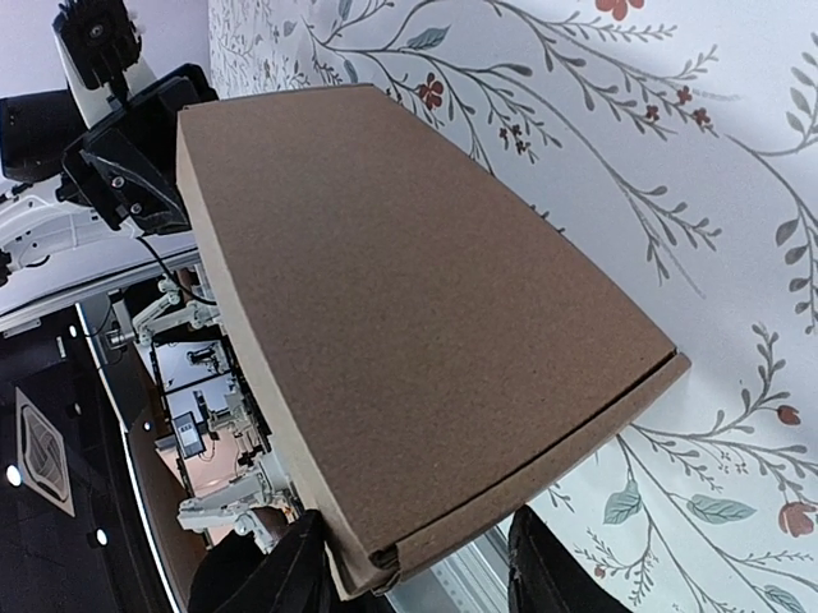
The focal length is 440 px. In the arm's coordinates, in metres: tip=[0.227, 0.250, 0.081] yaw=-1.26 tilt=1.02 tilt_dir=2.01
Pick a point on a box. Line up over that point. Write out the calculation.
Box: at (439, 356)
Spot straight below the gripper: (614, 401)
Gap right in the picture ≈ -0.014 m
Gap up in the picture ≈ 0.036 m
Picture right, in the arm's axes = (cos(yaw), sin(yaw)) = (cos(-1.26), sin(-1.26)) = (0.306, -0.952)
Picture up, in the arm's axes = (-sin(yaw), cos(yaw)) = (0.952, 0.306)
Move = gap right · picture right + gap up · picture up = -0.014 · (0.306, -0.952) + 0.036 · (0.952, 0.306) = (0.030, 0.024) m
New position = tip + move = (0.227, 0.250) + (0.030, 0.024) = (0.257, 0.274) m
Length of the move = √(0.030² + 0.024²) = 0.038 m
Lined up before the move (within 0.02 m)? 0.038 ≥ 0.02, so no
